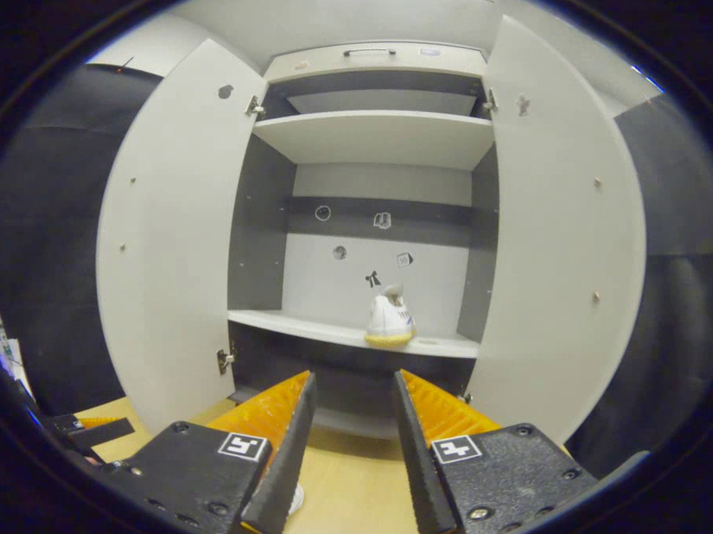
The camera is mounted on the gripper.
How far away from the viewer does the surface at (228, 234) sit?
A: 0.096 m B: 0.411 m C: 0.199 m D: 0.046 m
B: 0.411 m
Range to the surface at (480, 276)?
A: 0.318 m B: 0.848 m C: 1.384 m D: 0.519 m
D: 0.519 m
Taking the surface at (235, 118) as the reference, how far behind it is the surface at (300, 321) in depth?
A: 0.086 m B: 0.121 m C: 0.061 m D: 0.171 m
D: 0.171 m
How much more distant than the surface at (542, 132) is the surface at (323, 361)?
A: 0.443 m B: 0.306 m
A: 0.443 m
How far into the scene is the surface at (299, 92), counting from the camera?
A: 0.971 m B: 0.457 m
B: 0.457 m
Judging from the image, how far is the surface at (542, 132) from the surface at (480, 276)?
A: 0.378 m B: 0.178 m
A: 0.378 m
